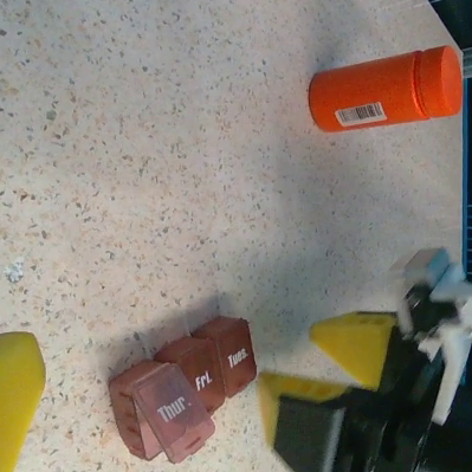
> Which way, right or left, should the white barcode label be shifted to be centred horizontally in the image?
left
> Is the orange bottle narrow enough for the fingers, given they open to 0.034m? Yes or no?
No
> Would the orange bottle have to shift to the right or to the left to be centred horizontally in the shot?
left
